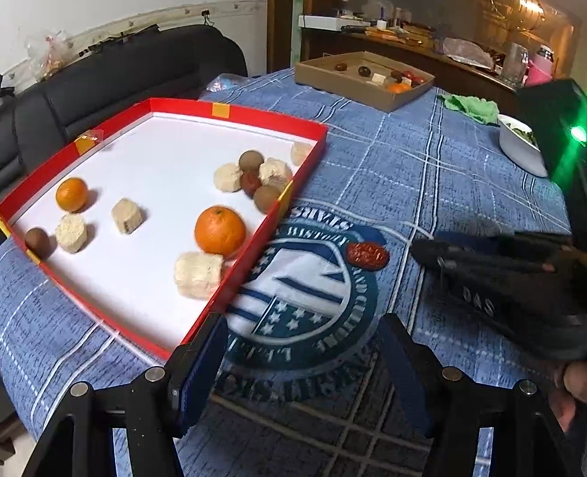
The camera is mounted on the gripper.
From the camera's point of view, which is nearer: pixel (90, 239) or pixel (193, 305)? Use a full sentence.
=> Comparing how far pixel (90, 239) and pixel (193, 305) are from the camera, the nearer is pixel (193, 305).
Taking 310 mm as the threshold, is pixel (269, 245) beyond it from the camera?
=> no
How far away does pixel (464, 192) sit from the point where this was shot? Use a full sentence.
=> Pixel (464, 192) is at a depth of 259 mm.
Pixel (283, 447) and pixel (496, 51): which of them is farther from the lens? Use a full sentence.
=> Of pixel (283, 447) and pixel (496, 51), the more distant from the viewpoint is pixel (496, 51).
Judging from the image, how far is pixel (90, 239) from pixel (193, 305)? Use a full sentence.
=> The distance separating pixel (90, 239) and pixel (193, 305) is roughly 112 mm.
